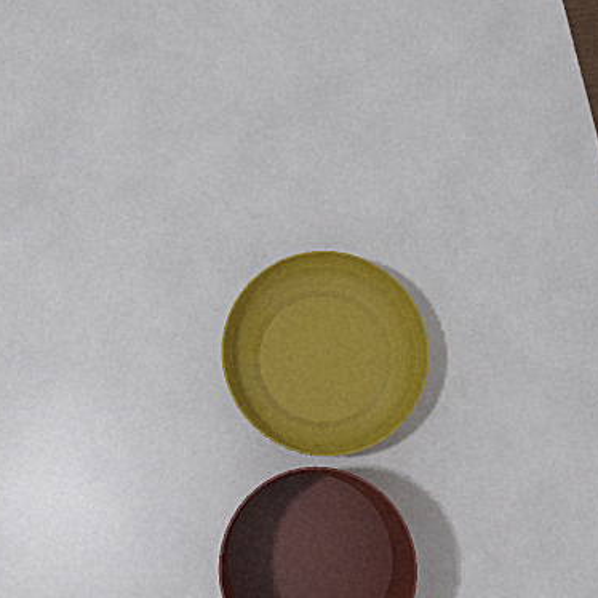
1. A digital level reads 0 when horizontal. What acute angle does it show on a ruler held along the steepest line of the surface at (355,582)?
0°
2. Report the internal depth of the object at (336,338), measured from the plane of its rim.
39mm
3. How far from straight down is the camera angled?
13°
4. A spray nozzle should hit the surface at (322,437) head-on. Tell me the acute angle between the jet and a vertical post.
37°
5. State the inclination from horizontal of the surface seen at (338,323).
0°
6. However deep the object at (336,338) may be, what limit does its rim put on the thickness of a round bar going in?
160mm
